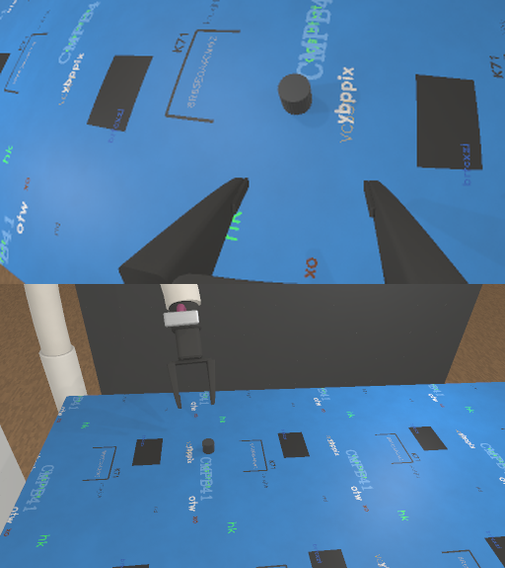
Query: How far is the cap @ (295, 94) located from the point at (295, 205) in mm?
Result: 78 millimeters
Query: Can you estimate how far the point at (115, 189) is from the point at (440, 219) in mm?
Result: 252 millimeters
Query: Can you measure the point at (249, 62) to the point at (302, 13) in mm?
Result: 69 millimeters
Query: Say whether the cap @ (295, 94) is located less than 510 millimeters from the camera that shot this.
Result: yes
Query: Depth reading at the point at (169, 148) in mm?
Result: 252 millimeters
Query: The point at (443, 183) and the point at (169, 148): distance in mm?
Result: 211 millimeters
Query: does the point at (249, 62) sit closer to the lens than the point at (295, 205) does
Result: no
